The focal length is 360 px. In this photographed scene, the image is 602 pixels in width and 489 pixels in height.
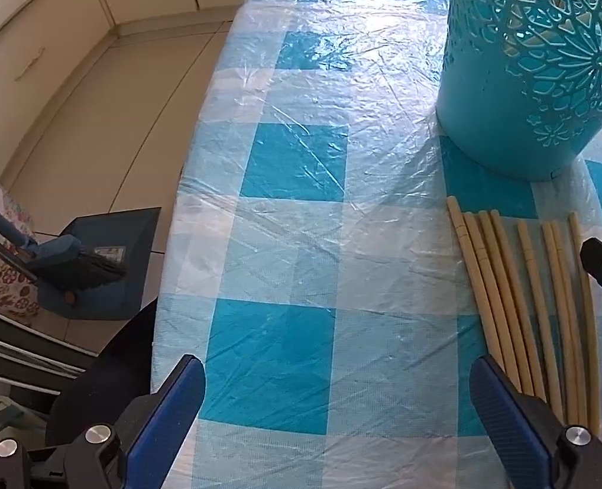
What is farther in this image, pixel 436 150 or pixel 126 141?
pixel 126 141

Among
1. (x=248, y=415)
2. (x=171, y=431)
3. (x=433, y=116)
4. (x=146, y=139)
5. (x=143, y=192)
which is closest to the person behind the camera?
(x=171, y=431)

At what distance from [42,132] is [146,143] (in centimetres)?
47.7

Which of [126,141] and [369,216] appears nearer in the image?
[369,216]

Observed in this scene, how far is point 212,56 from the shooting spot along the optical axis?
959mm

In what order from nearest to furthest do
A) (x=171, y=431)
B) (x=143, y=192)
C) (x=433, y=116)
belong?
(x=171, y=431) → (x=433, y=116) → (x=143, y=192)

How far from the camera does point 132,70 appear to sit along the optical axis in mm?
988

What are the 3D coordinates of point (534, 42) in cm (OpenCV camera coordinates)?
(9.1, -8.3, 10.7)

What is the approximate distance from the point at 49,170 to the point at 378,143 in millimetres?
1004

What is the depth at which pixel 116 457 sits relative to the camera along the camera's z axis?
0.214ft

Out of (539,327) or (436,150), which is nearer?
(539,327)

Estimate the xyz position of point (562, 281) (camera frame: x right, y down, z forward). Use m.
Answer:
(0.133, 0.018, 0.150)

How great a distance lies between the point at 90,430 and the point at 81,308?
0.611 m

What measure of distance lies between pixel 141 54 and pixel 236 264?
1197mm

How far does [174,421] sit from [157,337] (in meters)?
0.076

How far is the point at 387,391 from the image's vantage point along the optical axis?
13.9 centimetres

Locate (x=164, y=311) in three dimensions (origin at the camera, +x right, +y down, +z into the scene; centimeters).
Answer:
(-6.6, 3.1, 16.3)

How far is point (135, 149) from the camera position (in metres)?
0.814

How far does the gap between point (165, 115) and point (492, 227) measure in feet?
2.900

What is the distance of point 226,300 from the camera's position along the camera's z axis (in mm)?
164

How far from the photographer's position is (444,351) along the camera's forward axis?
5.68 inches

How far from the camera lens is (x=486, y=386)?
93 millimetres

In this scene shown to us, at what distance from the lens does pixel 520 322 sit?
0.145 metres
